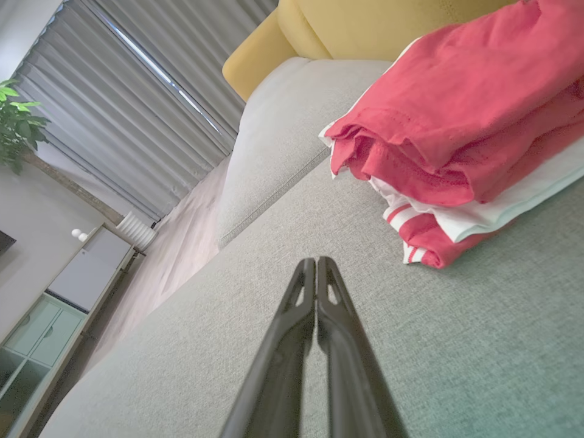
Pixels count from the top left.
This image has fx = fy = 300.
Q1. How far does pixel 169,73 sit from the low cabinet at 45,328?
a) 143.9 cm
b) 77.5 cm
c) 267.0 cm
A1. c) 267.0 cm

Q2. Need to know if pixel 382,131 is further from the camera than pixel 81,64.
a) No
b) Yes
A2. a) No

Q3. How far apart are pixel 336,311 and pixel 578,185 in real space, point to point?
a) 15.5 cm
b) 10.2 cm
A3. a) 15.5 cm

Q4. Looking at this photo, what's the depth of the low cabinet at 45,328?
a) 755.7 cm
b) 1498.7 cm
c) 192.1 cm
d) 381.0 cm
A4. c) 192.1 cm

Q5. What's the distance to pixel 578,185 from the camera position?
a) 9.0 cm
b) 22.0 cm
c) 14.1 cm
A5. c) 14.1 cm

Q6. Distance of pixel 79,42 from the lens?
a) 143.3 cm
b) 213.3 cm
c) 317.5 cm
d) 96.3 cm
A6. c) 317.5 cm

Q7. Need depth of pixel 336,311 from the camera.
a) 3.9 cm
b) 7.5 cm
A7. b) 7.5 cm

